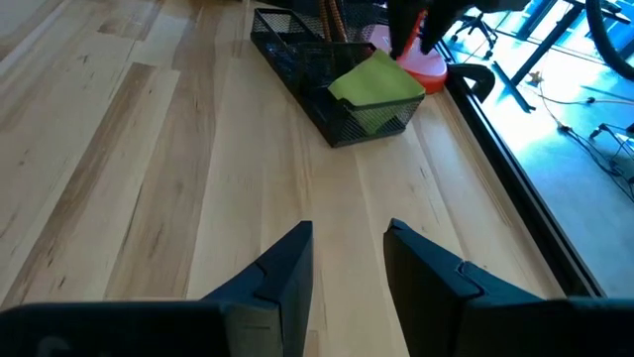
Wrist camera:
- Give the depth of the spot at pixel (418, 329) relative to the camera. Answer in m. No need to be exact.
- 0.08 m from the camera.
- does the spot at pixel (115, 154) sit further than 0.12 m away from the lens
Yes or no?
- Yes.
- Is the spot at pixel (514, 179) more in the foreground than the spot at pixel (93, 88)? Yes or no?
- No.
